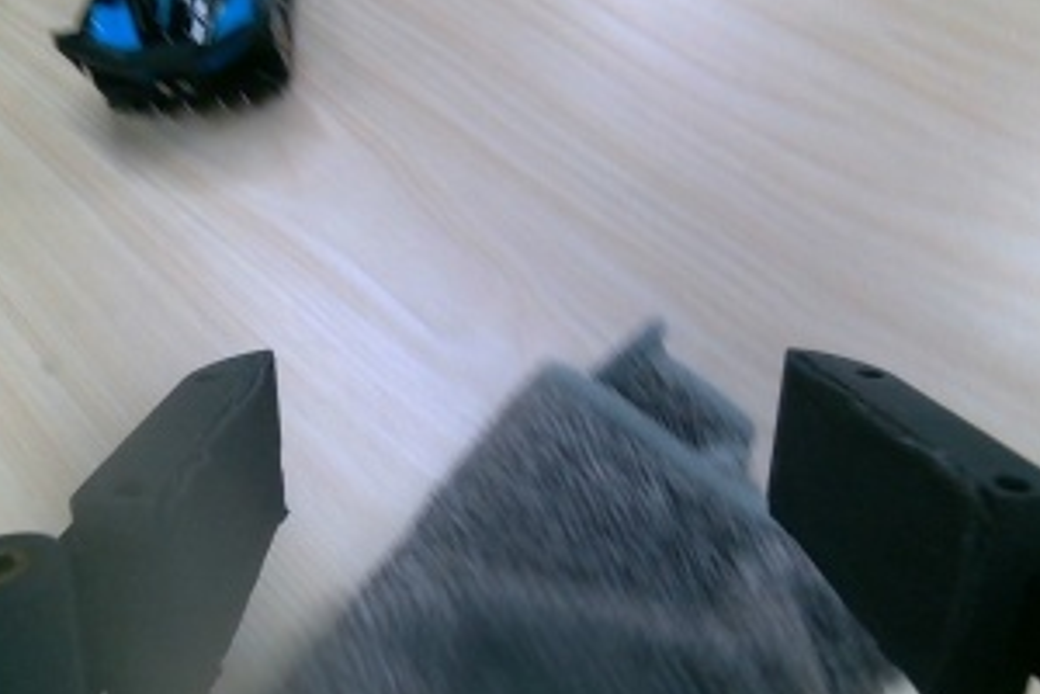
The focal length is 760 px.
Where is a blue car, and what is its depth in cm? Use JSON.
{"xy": [178, 43], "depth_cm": 23.2}
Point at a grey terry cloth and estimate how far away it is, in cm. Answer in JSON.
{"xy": [598, 622], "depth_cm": 16.9}
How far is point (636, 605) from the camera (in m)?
0.170
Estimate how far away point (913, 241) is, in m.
0.219
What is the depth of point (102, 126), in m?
0.255
